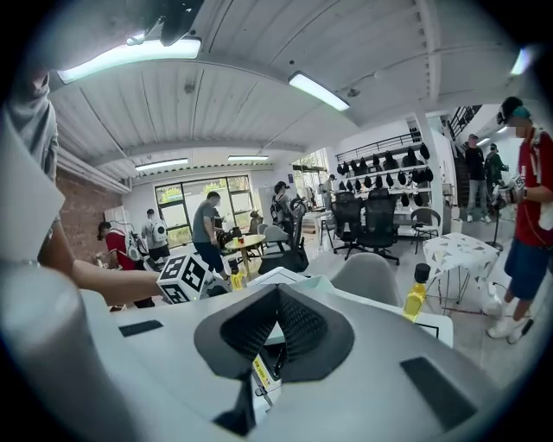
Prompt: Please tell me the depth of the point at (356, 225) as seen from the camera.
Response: The point at (356, 225) sits 186.5 cm from the camera.

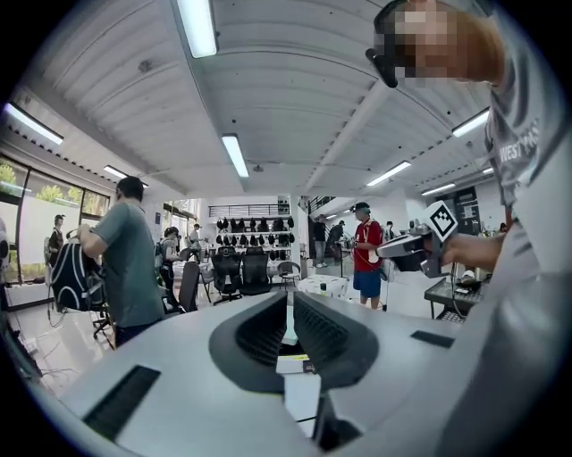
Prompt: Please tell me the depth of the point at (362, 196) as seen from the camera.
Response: The point at (362, 196) sits 452.8 cm from the camera.

